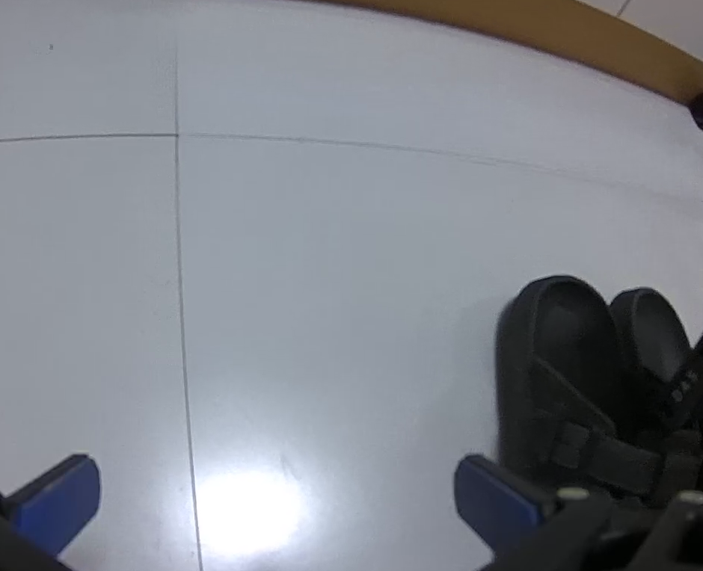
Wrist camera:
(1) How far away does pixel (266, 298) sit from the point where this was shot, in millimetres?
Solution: 329 millimetres.
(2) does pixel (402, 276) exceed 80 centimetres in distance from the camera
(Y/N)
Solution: N.
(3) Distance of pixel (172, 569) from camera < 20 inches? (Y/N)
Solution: Y.
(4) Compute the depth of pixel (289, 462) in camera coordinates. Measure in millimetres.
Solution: 284 millimetres.
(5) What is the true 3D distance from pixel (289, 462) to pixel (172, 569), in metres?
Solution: 0.085 metres.
